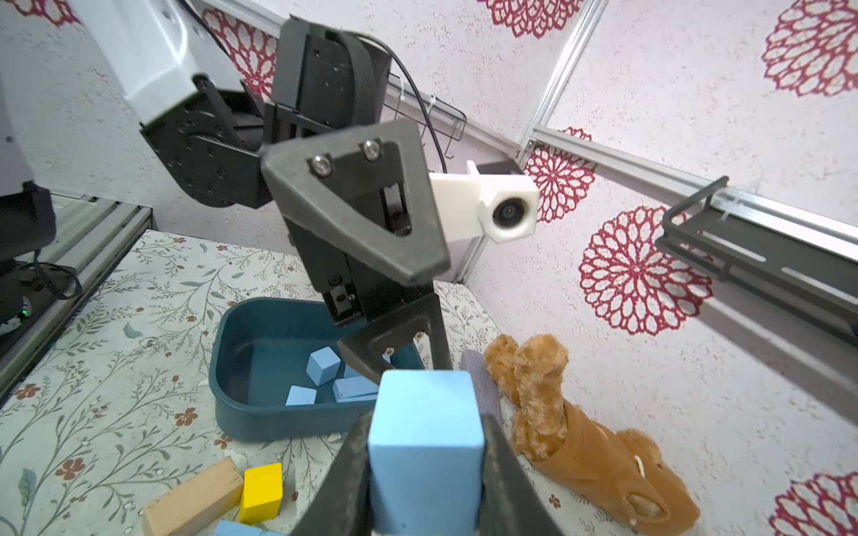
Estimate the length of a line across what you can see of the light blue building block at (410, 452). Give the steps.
True size ≈ 3.0 cm
Edge pixels: (368, 452), (483, 454)
Size in the image = √((483 − 368)² + (454 − 452)²) = 115 px
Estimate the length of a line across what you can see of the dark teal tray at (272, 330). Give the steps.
True size ≈ 16.7 cm
Edge pixels: (281, 299), (296, 436)
Size in the image = √((296 − 281)² + (436 − 299)²) = 138 px
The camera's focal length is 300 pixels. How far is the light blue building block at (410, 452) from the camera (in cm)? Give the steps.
Depth = focal length × true size / size in the image = 300 × 3.0 / 115 = 7.8 cm
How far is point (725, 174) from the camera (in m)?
0.438
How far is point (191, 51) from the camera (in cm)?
17.5
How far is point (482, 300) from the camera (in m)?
0.840
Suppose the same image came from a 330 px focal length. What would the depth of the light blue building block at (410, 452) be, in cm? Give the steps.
Depth = focal length × true size / size in the image = 330 × 3.0 / 115 = 8.6 cm
